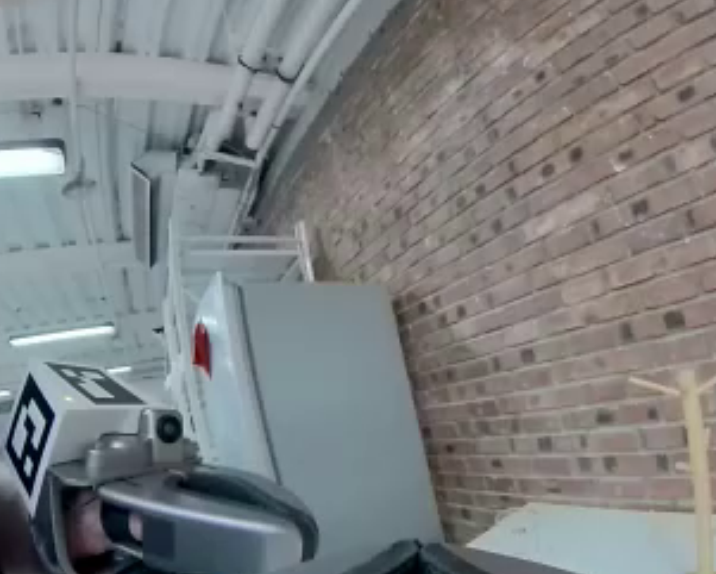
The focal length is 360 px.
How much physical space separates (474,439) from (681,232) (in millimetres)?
777

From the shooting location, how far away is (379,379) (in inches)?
42.29

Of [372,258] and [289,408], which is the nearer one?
[289,408]

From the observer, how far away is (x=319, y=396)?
94.9 cm

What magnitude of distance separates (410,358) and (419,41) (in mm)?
1125

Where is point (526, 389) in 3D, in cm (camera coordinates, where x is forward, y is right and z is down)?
(82.9, 43.2, 25.4)

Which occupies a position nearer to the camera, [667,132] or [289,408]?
[667,132]

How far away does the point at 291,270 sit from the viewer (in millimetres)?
1820

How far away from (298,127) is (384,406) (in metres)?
1.663

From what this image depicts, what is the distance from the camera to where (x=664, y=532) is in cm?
42.3

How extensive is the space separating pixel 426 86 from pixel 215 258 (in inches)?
43.18

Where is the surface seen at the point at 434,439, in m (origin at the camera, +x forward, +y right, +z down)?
(1.120, 0.251, 0.512)

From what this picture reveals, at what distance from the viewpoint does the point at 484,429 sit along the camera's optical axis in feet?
3.092

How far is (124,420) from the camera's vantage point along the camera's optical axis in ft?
0.614

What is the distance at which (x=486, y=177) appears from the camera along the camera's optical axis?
95.6cm

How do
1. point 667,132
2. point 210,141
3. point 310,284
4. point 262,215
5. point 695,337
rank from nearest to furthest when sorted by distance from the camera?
1. point 695,337
2. point 667,132
3. point 310,284
4. point 210,141
5. point 262,215

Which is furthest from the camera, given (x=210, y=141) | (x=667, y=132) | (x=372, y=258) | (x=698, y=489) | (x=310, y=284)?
(x=210, y=141)

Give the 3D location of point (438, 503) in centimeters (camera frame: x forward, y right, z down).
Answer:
(109.0, 27.0, 75.7)

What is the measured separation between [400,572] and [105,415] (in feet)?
0.583

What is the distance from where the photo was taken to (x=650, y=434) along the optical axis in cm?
55.3

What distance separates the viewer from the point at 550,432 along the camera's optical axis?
758mm

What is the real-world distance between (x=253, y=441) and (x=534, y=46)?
4.005 feet

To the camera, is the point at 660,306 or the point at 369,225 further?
the point at 369,225
